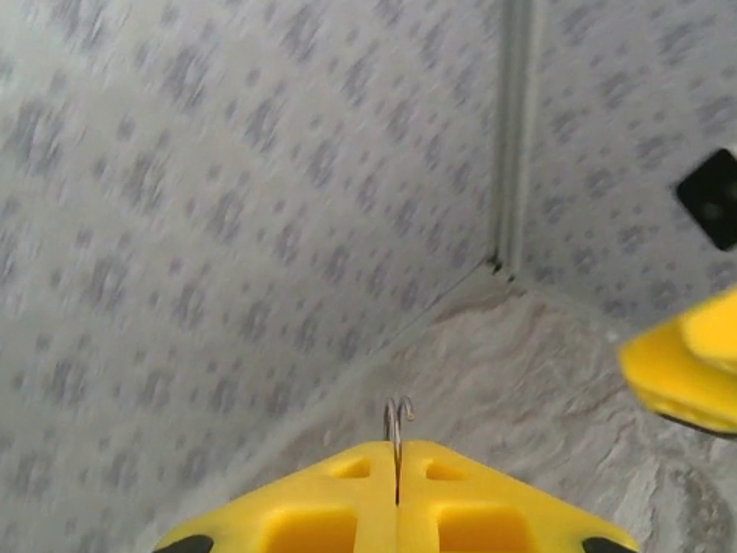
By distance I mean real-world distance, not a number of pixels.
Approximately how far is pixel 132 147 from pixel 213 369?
249mm

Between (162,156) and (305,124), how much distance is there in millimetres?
145

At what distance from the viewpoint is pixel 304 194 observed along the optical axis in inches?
23.29

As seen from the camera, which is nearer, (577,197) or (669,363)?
(669,363)

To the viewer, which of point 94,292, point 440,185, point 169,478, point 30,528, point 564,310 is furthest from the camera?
point 564,310

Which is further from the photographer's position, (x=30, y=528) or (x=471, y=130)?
(x=471, y=130)

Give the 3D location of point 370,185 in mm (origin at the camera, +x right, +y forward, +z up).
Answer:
(3, 661, 103)

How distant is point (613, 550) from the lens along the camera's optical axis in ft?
0.202

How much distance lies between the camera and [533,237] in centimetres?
89.5

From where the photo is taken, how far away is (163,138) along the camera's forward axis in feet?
1.505

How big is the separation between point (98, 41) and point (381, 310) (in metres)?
0.482

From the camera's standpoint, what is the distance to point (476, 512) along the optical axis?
0.072 m

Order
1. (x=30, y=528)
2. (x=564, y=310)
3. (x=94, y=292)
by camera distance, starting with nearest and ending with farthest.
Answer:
(x=94, y=292), (x=30, y=528), (x=564, y=310)

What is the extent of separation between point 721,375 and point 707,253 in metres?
0.541

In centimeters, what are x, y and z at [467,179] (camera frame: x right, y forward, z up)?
(13.6, 80.4, 13.4)

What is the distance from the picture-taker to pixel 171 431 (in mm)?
598

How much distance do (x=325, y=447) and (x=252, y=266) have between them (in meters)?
0.240

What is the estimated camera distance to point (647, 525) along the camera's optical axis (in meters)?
0.585

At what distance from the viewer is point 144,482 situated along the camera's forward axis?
60.0 centimetres

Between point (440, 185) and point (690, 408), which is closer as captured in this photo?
point (690, 408)

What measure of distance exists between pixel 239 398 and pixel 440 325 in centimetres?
29.8

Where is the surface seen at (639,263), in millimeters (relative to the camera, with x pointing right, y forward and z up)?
(365, 783, 17)

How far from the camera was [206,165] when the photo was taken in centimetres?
49.7
